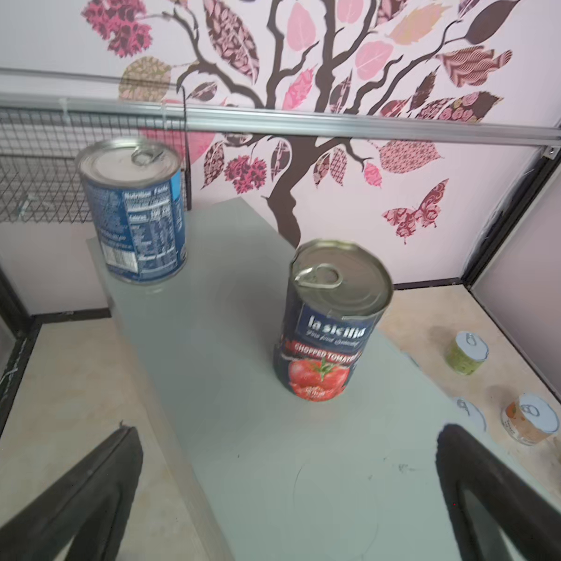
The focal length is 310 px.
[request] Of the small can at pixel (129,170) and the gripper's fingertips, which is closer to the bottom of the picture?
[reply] the gripper's fingertips
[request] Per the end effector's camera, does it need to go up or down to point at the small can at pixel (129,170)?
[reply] up
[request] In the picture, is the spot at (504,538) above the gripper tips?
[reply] no
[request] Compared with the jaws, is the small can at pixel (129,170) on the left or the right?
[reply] left
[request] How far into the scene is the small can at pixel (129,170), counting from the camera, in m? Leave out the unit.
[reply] 0.269
